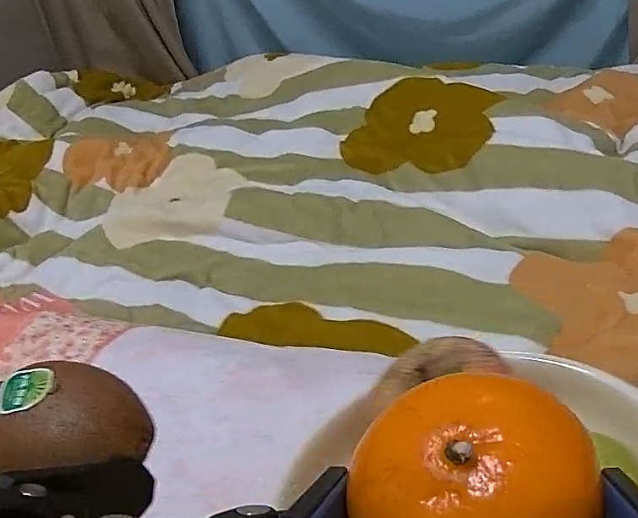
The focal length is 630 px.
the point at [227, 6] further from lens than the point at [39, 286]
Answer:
Yes.
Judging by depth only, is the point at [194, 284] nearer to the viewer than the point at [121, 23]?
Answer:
Yes.
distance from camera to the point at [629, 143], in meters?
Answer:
0.858
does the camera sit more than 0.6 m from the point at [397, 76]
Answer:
Yes.
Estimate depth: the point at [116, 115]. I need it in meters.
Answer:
1.336
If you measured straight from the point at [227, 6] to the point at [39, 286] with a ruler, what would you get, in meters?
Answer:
0.974
